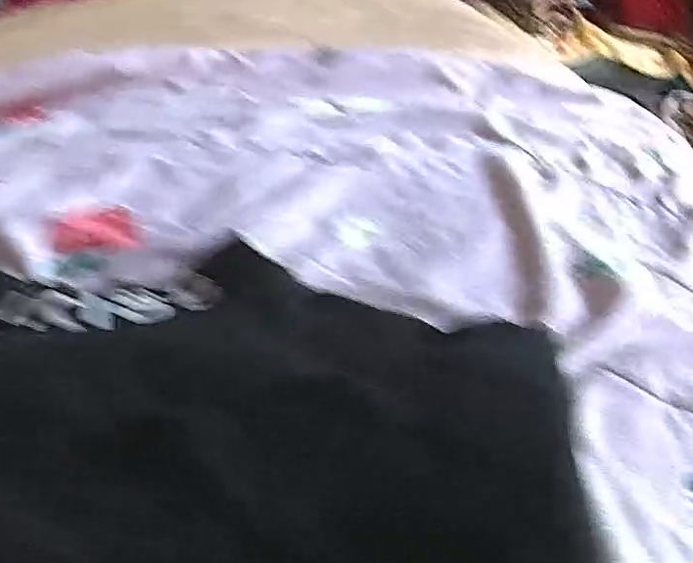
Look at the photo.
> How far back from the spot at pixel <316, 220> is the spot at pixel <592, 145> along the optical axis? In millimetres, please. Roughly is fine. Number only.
165
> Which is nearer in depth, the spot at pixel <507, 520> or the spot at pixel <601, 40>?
spot at pixel <507, 520>
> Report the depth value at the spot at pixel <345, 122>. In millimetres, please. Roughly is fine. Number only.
468
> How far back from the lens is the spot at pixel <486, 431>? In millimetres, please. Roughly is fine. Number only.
193
